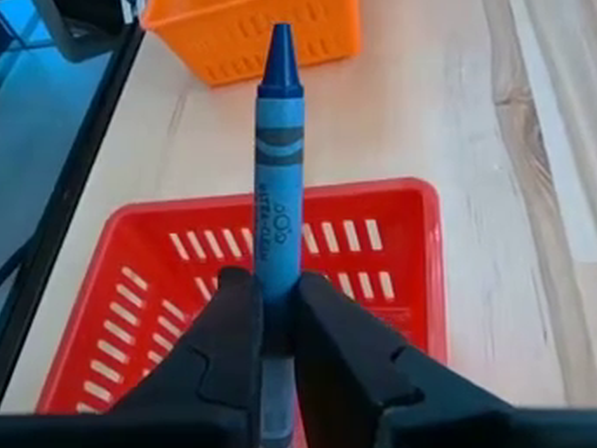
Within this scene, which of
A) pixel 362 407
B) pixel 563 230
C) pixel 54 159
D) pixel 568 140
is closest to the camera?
pixel 362 407

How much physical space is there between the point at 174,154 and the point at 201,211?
4.55 inches

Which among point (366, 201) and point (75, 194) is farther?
point (75, 194)

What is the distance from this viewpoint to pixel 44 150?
1797 millimetres

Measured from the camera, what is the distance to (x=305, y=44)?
0.946 ft

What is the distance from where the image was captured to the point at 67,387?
17.0 centimetres

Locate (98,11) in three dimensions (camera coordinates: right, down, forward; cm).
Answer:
(-42.5, -45.1, 113.6)

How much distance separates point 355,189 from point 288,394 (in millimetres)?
89

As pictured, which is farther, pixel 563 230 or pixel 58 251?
pixel 58 251

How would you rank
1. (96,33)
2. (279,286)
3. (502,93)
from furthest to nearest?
(96,33) > (502,93) > (279,286)

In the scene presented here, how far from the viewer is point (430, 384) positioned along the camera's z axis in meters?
0.068

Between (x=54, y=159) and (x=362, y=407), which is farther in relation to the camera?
(x=54, y=159)

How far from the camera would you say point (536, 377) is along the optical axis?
18.7 cm

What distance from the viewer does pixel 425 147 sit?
253 mm

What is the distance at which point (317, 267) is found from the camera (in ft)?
0.651

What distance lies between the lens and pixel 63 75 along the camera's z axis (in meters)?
2.062

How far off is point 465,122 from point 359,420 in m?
0.209

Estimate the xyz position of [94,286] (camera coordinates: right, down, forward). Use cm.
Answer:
(-7.0, 2.1, 18.7)

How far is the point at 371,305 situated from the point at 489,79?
0.127m

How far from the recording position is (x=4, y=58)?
223.1 centimetres

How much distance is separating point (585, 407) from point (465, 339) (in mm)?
38

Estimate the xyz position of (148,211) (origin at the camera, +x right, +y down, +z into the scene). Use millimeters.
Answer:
(-53, -4, 196)

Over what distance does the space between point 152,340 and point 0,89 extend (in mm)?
2337
